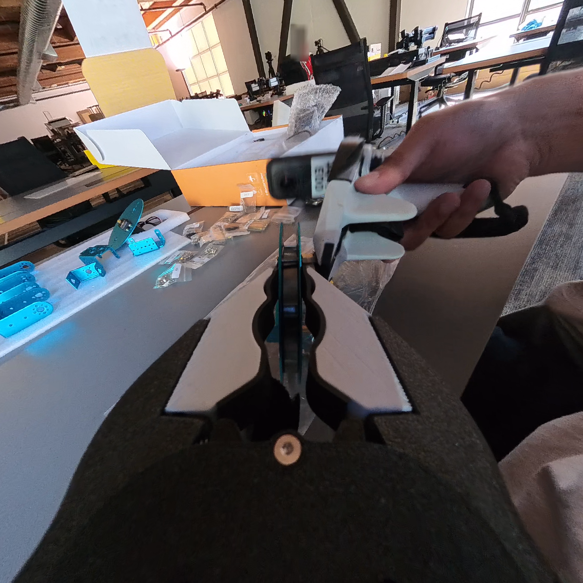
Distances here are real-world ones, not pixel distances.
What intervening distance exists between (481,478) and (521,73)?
551.1 cm

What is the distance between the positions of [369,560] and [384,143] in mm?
3642

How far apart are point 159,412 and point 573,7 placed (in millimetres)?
2281

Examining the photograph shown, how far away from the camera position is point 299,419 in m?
0.184

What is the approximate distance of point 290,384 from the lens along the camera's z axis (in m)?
0.153

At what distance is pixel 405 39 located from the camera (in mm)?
3126

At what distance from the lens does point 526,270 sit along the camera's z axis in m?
1.187

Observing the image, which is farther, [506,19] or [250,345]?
[506,19]

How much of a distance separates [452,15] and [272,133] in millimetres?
6136

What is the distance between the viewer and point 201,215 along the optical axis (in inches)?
21.40

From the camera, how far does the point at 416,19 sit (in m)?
4.450

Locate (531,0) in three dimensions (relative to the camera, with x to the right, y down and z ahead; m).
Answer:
(3.531, -4.282, 3.603)

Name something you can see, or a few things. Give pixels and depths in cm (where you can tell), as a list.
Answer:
- white foam sheet (56, 309): 36.6 cm
- grey table (94, 363): 27.3 cm
- clear plastic bag (363, 284)

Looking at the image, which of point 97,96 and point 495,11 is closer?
point 97,96

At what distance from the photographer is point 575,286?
303mm

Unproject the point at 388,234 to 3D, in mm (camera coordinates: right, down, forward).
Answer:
(78, -46, 196)

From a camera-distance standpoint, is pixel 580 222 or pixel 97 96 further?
pixel 580 222

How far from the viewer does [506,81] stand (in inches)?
138.30
